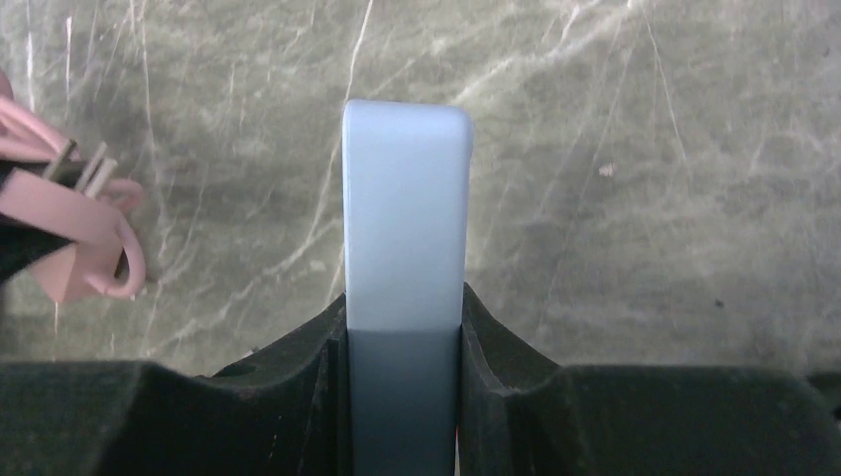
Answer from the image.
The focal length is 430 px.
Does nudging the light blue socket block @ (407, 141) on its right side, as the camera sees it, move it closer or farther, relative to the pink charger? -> Closer.
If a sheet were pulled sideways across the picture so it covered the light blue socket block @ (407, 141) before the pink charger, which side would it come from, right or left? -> Right.
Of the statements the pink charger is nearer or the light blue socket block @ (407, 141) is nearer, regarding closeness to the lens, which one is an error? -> The pink charger is nearer.
